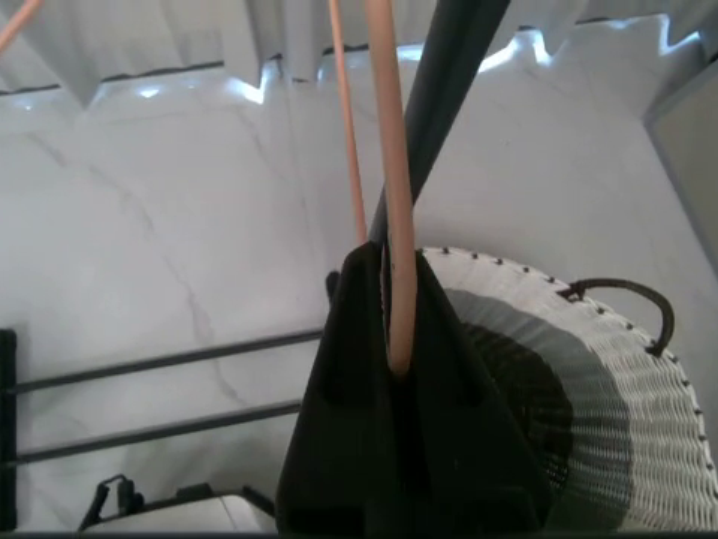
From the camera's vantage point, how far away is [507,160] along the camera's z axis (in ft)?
4.022

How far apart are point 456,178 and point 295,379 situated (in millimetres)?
616

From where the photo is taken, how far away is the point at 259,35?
43.54 inches

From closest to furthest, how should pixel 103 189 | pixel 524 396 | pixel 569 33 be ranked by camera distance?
1. pixel 524 396
2. pixel 103 189
3. pixel 569 33

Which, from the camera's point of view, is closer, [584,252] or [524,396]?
[524,396]

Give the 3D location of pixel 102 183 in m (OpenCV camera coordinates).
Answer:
(-0.610, -0.205, 1.122)

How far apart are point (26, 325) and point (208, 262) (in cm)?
41.6

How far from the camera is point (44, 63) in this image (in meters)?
1.028

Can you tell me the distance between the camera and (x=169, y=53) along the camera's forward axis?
116.2cm

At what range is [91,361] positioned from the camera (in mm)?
1014

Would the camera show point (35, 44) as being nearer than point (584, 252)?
Yes

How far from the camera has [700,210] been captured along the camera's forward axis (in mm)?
1192

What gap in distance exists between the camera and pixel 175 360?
3.360ft

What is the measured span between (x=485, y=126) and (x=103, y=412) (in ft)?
3.658

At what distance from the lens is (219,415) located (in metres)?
1.003

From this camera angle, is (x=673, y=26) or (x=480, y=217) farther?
(x=673, y=26)

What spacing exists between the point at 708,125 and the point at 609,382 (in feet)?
2.503

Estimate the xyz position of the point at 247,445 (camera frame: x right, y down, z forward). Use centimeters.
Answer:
(-23.3, 36.7, 99.8)

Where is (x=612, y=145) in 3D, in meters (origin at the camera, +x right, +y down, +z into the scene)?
(0.653, -0.318, 1.262)

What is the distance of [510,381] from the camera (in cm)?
95.6

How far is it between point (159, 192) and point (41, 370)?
467 millimetres

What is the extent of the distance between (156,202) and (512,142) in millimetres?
889

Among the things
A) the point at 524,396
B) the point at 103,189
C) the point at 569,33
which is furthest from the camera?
the point at 569,33
